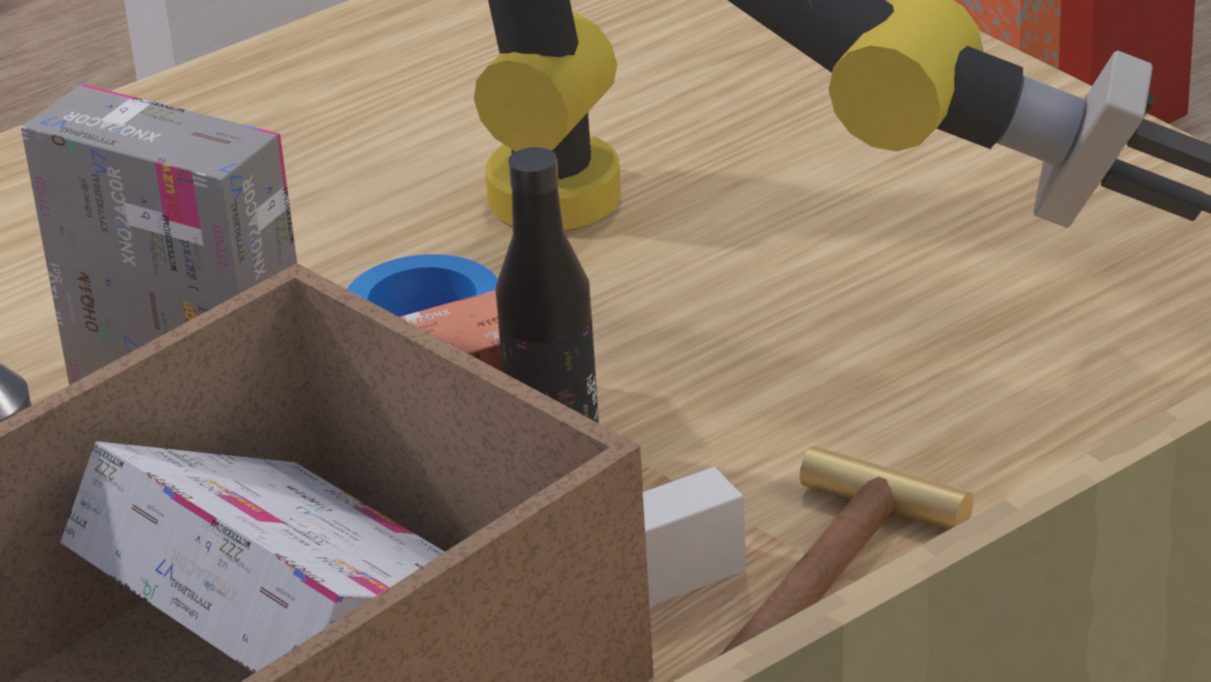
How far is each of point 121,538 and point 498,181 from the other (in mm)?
568

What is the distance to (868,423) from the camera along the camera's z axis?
6.438 ft

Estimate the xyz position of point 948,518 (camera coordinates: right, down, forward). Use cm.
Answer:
(21.5, 11.1, 184.4)

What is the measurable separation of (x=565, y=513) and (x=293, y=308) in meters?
0.29

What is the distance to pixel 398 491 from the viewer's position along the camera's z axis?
185.2cm

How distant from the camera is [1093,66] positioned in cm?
349.5

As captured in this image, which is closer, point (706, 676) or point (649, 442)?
point (706, 676)

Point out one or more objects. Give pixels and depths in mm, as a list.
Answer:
- box (150, 217): 1891 mm

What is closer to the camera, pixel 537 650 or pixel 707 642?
pixel 537 650

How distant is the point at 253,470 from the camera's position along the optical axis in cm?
180.1

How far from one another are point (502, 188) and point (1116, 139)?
0.49m

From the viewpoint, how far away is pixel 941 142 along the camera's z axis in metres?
2.27

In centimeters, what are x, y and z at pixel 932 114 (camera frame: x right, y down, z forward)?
(21.0, -14.5, 189.5)

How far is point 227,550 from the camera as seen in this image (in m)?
1.65

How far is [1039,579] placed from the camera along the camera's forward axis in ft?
4.68

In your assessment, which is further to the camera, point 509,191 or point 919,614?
point 509,191

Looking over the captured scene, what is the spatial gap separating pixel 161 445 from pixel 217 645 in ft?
0.63

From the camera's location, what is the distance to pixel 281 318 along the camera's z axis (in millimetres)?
1835
